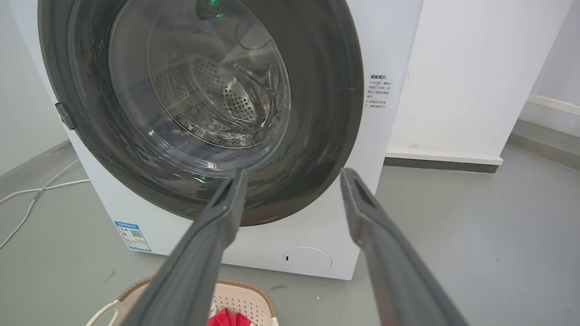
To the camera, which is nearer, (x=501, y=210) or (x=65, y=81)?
(x=65, y=81)

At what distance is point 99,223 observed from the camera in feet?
2.649

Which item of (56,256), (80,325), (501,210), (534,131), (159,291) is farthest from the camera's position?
(534,131)

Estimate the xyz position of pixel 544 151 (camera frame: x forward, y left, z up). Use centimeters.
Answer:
(114.2, -127.5, 5.5)

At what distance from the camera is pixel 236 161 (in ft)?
1.471

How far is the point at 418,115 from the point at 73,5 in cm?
104.5

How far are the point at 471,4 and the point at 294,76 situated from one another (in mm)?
803

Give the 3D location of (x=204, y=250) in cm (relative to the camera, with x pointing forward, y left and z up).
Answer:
(7.5, 2.7, -2.8)

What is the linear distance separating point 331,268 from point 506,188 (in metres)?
0.877

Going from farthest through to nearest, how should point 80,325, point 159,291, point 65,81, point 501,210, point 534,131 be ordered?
point 534,131 > point 501,210 > point 80,325 > point 65,81 > point 159,291

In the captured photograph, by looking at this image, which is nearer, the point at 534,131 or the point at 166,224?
the point at 166,224

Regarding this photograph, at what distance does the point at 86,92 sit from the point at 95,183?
25.0 centimetres

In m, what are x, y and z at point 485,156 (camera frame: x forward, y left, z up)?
(1.013, -0.841, 0.029)

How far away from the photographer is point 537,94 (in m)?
1.188

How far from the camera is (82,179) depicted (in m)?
1.022

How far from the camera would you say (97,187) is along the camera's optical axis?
1.783ft

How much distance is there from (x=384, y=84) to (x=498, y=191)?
37.94 inches

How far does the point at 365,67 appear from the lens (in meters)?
0.320

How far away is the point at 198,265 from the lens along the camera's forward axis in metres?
0.070

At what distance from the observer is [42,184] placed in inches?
39.27

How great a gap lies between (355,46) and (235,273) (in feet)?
2.027

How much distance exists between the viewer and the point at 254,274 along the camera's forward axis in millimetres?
646

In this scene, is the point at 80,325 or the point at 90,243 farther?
the point at 90,243
